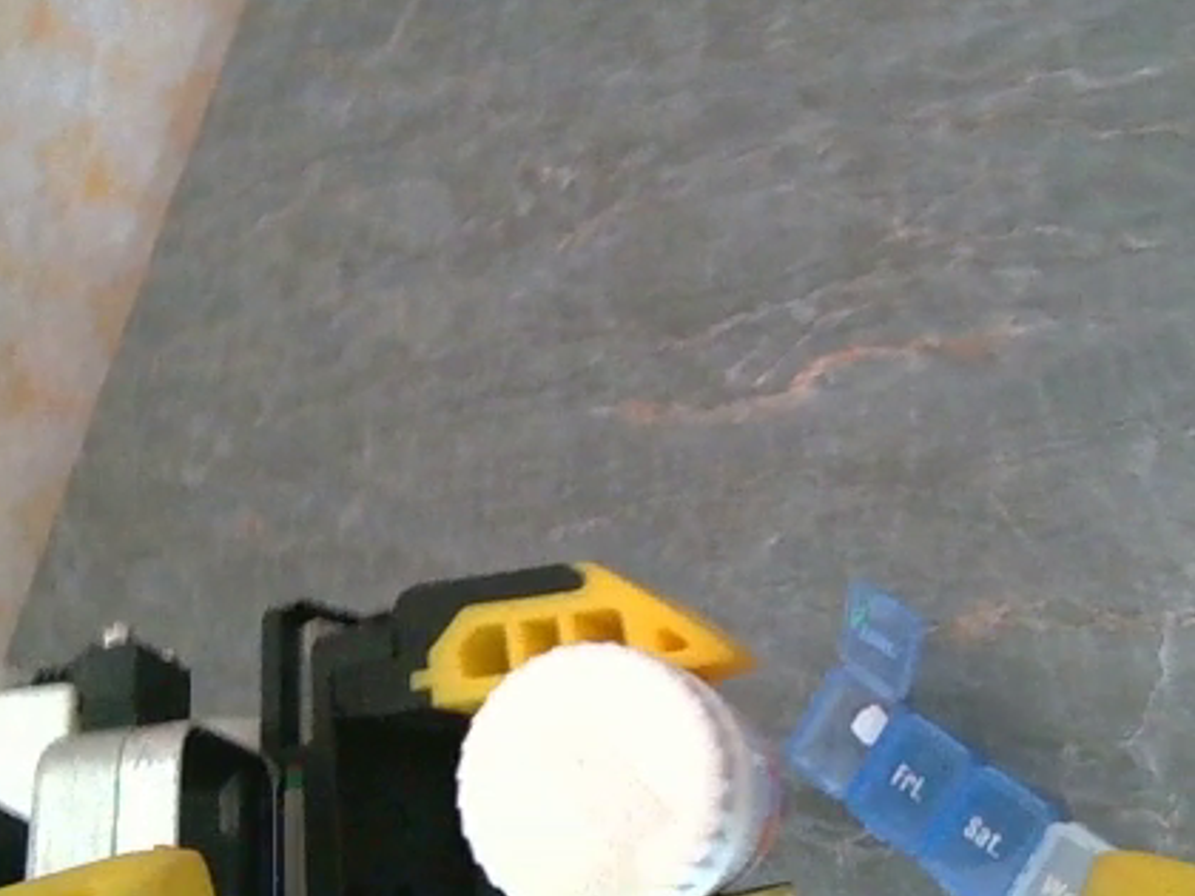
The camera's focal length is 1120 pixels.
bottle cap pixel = (607,792)
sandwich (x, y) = not in the image
